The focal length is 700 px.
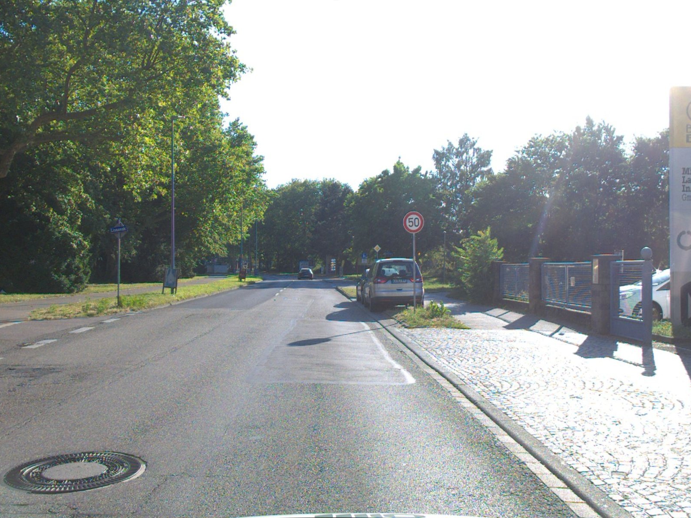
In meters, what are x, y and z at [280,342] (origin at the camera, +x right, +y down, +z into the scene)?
(-1.27, 1.55, 13.53)

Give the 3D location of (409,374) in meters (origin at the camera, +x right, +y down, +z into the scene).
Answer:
(0.88, 1.52, 9.68)

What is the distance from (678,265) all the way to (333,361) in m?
8.47

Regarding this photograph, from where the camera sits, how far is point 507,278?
79.6ft

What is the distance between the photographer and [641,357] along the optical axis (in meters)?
10.7

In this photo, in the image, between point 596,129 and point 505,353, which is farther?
point 596,129

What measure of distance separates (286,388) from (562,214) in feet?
150

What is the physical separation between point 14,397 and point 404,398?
4350 mm

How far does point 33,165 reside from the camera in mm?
37268

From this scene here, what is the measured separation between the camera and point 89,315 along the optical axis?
2101 cm

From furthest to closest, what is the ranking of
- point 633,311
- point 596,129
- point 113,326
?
point 596,129
point 113,326
point 633,311

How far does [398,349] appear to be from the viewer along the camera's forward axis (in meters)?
12.8

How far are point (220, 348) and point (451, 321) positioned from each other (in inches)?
269

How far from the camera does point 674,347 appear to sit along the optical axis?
40.5 ft

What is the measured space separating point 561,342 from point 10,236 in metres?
30.8

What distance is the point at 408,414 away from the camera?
7152 millimetres

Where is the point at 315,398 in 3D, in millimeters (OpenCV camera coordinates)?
(-332, 1488, 7824)

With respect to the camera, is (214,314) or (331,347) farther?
(214,314)

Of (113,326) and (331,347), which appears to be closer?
(331,347)

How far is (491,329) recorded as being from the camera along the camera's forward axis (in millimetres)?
15523

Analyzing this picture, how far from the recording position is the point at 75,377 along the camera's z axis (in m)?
9.05

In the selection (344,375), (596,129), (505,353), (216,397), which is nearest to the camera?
(216,397)

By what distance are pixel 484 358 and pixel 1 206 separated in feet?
103
